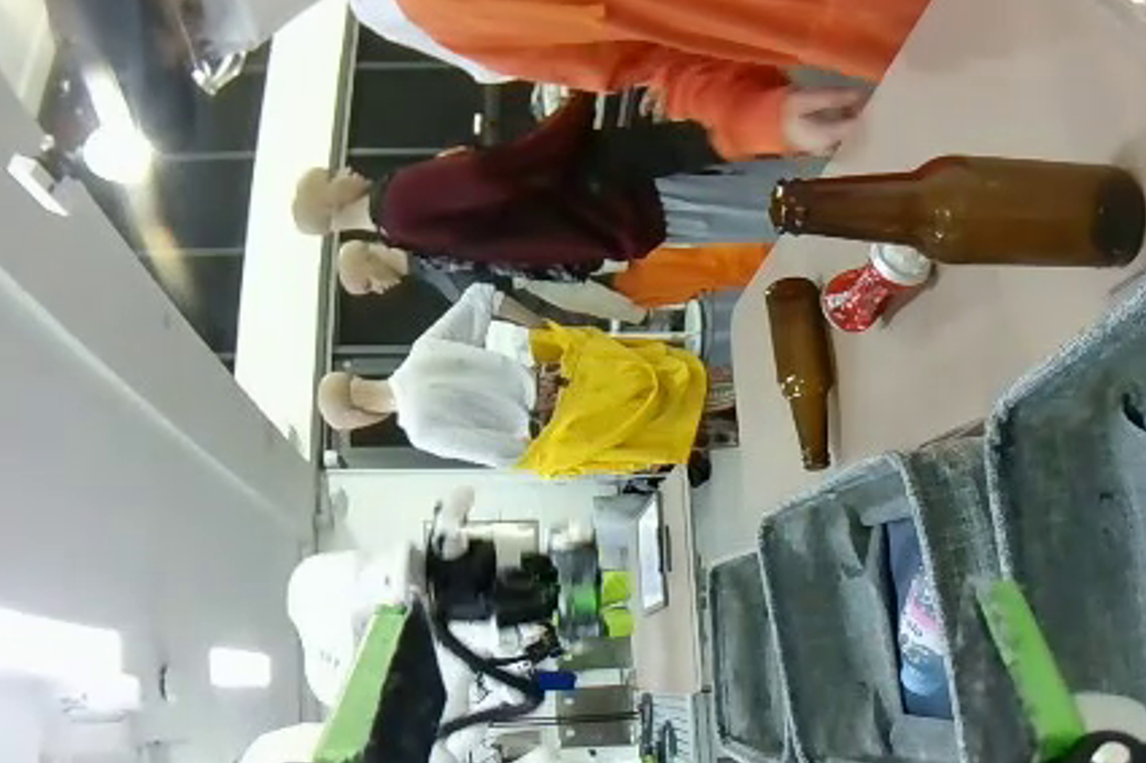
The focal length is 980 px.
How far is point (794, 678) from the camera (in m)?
0.769
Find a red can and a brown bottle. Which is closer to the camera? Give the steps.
Red can: pixel (858, 295), depth: about 76.7 cm
Brown bottle: pixel (966, 211), depth: about 44.2 cm
Compare the depths: 44.2 < 76.7
Answer: brown bottle
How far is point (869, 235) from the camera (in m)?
0.447
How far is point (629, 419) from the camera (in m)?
2.520
